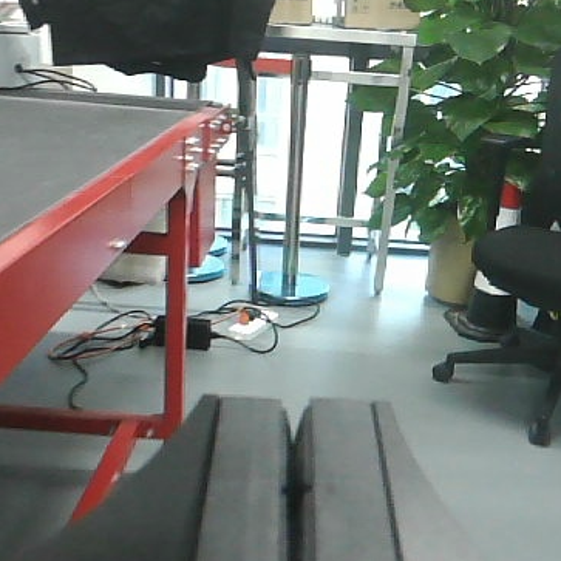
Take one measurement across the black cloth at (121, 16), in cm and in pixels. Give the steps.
Real span: about 55.2 cm
Edge pixels: (27, 16), (268, 16)
Span in the image = 268 - 27 = 241 px
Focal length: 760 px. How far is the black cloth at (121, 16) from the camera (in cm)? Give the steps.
Distance from the camera = focal length * real span / span in the image = 760 * 55.2 / 241 = 174.1 cm
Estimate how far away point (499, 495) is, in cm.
169.8
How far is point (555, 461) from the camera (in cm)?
185.1
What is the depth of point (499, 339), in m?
2.525
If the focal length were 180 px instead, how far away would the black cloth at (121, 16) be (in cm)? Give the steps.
Distance from the camera = focal length * real span / span in the image = 180 * 55.2 / 241 = 41.2 cm
